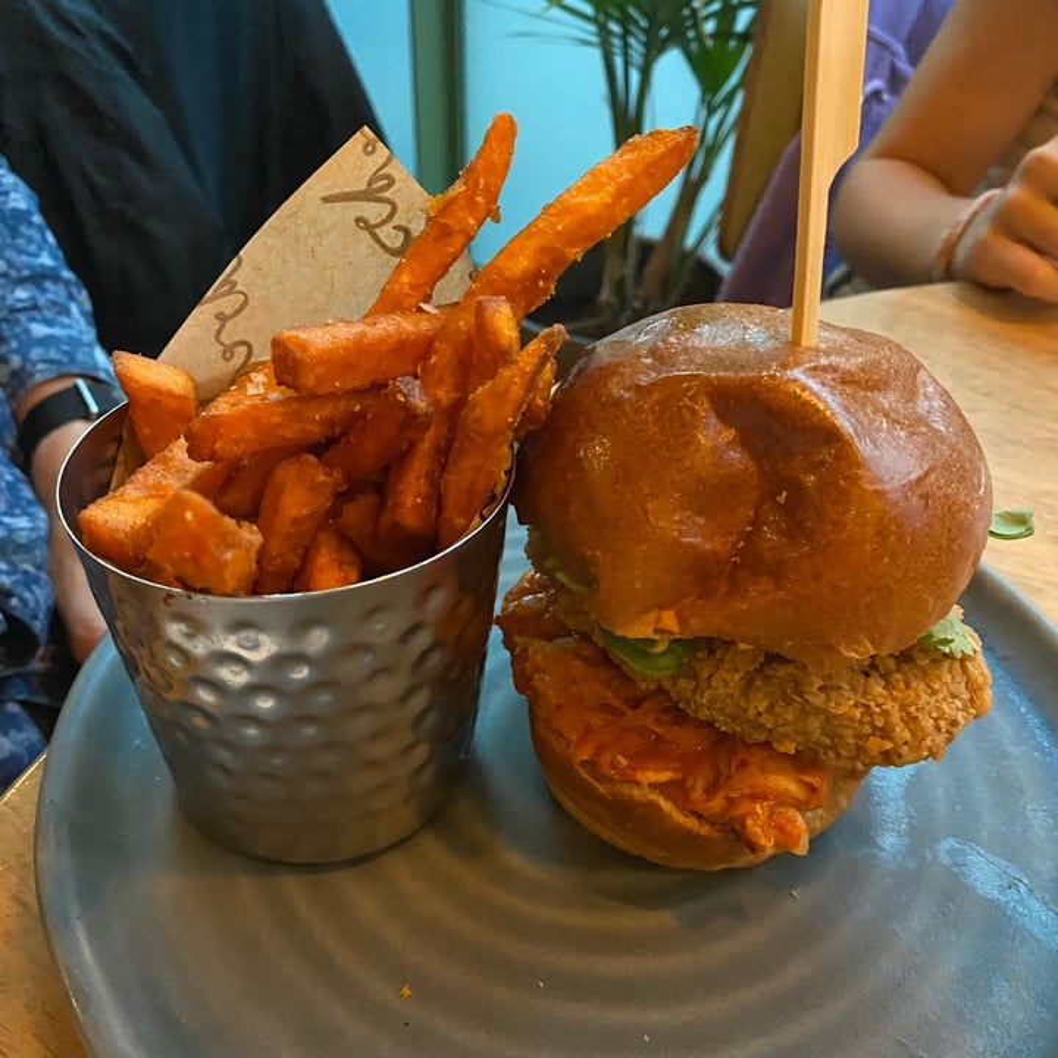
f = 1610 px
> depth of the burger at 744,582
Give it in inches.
13.8 inches
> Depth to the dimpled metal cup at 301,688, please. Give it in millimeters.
345 millimeters
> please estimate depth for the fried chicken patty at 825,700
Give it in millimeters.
355 millimeters
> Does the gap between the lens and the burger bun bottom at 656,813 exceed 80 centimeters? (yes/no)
no
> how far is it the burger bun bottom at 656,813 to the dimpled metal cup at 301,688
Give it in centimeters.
8.6 centimeters
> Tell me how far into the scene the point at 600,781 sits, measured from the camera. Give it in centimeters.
37.0 centimeters
